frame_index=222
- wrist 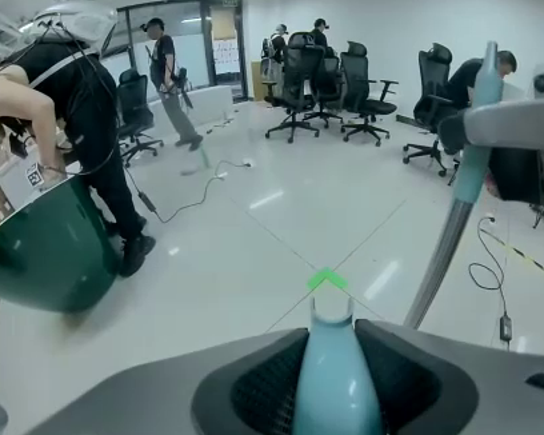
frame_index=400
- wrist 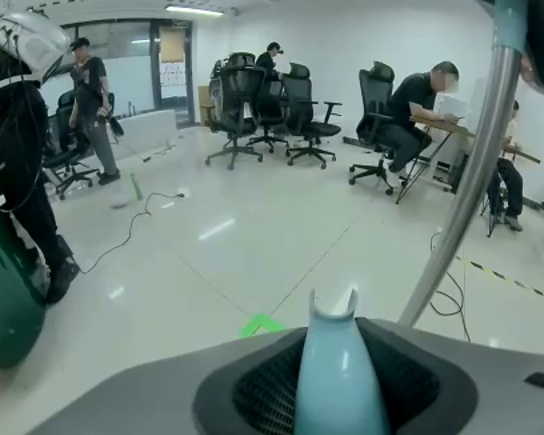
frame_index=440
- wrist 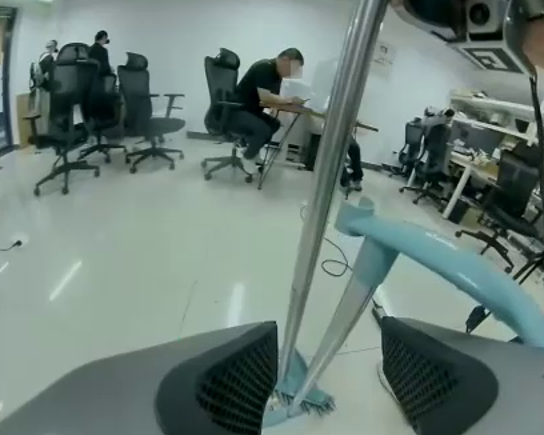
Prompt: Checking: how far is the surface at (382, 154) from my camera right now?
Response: 3.15 m.

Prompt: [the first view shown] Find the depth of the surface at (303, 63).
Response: 1.77 m.

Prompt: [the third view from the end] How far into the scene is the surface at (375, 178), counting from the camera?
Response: 1.48 m.

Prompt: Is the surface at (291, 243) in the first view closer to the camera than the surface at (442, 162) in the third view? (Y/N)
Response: Y.

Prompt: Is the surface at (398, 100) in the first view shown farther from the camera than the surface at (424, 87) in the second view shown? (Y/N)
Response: Y.

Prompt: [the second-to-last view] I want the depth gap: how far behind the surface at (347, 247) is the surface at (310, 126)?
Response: 1.05 m.

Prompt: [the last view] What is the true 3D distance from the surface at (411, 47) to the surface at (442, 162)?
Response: 2.23 m.

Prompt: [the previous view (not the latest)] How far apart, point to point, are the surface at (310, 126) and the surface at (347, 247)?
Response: 1.60 m.

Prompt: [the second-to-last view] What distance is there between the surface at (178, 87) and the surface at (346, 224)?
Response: 5.13 m.

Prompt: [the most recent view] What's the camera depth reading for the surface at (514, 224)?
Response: 0.86 m.

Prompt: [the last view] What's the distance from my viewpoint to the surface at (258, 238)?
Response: 1.21 m.

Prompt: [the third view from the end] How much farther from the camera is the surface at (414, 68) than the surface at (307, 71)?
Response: 0.34 m.

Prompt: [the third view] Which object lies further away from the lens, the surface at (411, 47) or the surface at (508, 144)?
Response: The surface at (411, 47).

